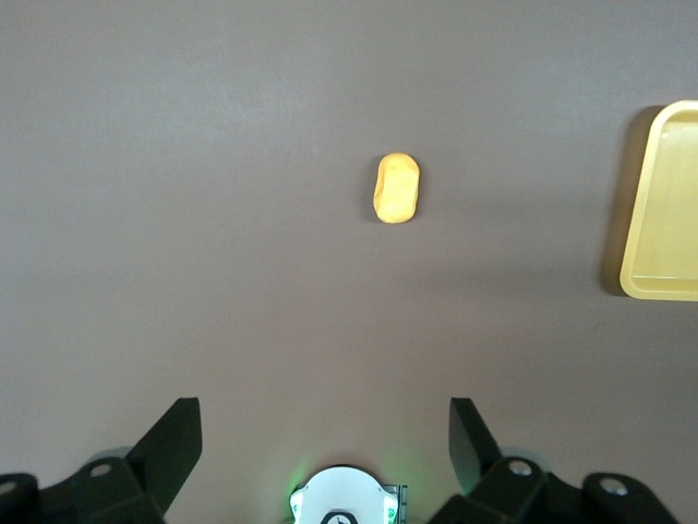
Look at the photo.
What translation, sideways and vertical only, points the jaws at the potato located at (397, 189)? Roughly is fine.
=> right by 68 mm, up by 128 mm
Is the potato located at (397, 189) still farther away than 300 mm along the line the tool tip is pointing? (Y/N)
=> Y
